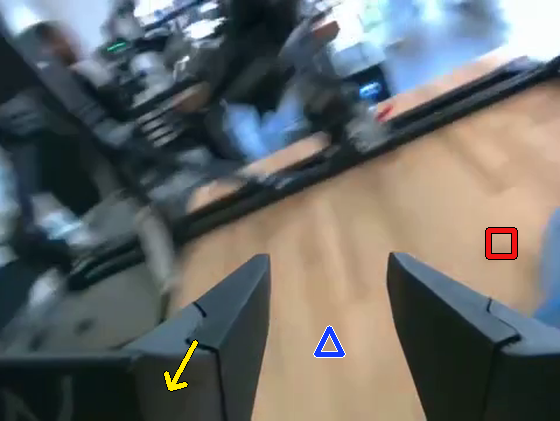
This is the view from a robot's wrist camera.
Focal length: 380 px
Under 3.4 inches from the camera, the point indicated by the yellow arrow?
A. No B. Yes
B.
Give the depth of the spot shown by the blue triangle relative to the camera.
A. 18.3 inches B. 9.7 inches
A.
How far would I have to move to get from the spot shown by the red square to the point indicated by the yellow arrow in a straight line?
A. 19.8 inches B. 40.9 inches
A.
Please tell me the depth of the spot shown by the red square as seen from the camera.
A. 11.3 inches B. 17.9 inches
B.
